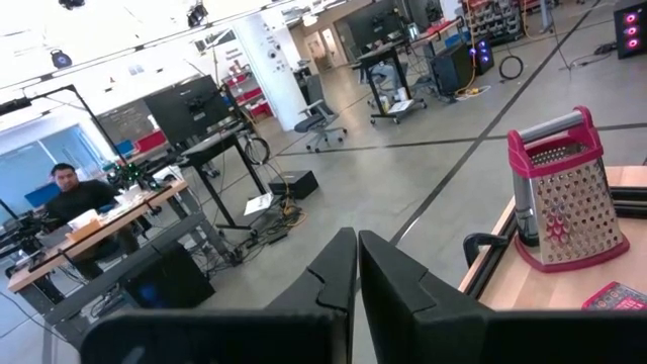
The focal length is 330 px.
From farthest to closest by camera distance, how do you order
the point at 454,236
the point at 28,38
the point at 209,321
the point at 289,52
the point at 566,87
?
the point at 289,52 → the point at 28,38 → the point at 566,87 → the point at 454,236 → the point at 209,321

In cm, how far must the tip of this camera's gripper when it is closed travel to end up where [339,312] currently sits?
5.5

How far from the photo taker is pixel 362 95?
619.6cm

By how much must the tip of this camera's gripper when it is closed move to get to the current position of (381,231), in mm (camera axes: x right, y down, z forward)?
(394, 317, 2291)

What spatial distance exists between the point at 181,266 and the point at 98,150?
295.7cm

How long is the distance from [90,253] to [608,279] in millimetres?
2856

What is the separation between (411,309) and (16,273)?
3.024m

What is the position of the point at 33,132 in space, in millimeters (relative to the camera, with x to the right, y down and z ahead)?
(-3806, -678, 4209)

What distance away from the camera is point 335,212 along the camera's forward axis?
295.5 cm

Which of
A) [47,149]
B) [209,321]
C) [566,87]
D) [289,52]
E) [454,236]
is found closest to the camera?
[209,321]

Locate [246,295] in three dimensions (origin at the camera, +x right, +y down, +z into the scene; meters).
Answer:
(-0.591, 0.814, 2.404)

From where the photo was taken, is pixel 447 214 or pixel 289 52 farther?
pixel 289 52

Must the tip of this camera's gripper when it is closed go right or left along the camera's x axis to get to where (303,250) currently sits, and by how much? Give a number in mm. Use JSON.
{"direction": "left", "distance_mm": 192}

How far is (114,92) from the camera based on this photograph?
4627 millimetres

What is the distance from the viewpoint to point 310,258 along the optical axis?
2.481m

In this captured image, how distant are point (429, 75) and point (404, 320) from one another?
5.042 metres

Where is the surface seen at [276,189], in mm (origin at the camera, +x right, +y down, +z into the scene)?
(-543, 48, 3568)

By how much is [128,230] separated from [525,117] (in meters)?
3.512

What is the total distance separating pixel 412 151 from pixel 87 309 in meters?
3.151

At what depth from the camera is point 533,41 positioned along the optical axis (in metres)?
4.961

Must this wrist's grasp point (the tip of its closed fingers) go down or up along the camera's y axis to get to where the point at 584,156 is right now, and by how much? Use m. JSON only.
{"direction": "up", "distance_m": 0.061}

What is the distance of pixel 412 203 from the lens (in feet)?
8.371

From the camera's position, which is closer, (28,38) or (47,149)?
(28,38)

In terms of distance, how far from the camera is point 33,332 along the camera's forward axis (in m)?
3.123

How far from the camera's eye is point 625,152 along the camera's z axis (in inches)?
80.01

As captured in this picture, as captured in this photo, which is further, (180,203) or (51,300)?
(180,203)

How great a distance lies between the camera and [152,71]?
486.4 cm
